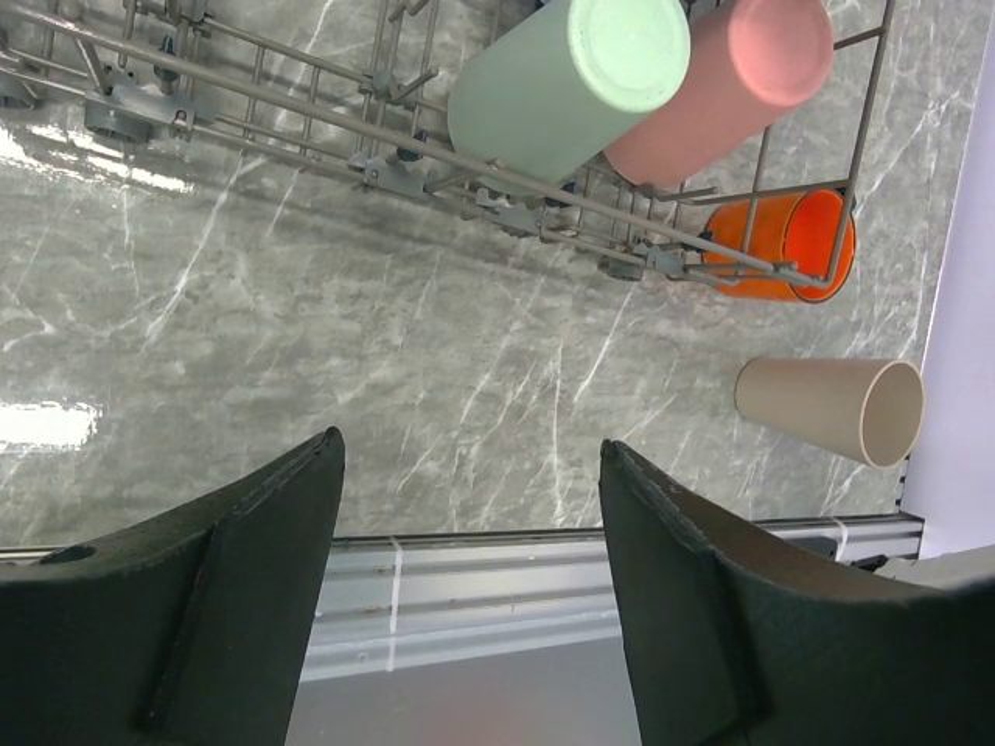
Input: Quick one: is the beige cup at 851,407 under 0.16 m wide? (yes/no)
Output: Yes
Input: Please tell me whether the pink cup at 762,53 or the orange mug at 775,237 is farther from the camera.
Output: orange mug
